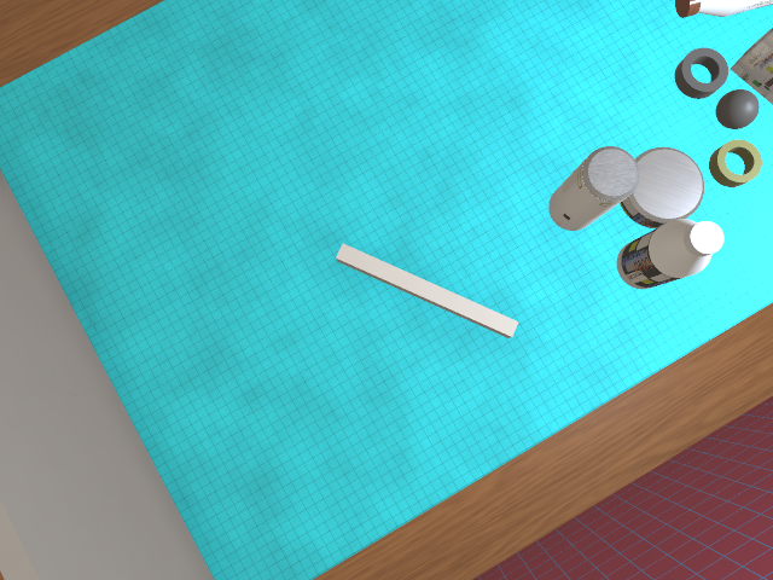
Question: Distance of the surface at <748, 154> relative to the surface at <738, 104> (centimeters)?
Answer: 5.8 cm

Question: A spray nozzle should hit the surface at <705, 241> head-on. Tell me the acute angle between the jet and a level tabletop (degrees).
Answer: 90°

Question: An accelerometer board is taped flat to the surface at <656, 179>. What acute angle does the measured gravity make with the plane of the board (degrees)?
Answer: 90°

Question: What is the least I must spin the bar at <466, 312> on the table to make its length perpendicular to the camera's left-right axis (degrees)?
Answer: 65°

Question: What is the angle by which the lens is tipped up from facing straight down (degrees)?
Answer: 7°

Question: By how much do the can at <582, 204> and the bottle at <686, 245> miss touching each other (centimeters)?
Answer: 4.5 cm

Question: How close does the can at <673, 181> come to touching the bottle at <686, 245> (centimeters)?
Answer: 1.4 cm

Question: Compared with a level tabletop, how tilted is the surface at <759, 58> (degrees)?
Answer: 90°

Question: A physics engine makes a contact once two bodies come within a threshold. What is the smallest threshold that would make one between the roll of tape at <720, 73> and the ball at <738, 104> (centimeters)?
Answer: 1.0 cm

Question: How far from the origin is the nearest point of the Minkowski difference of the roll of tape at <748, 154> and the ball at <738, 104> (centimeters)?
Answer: 1.3 cm

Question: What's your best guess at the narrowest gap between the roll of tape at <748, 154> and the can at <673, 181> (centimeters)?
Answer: 2.7 cm

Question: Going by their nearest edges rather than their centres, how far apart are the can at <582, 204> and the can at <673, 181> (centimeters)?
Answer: 2.6 cm

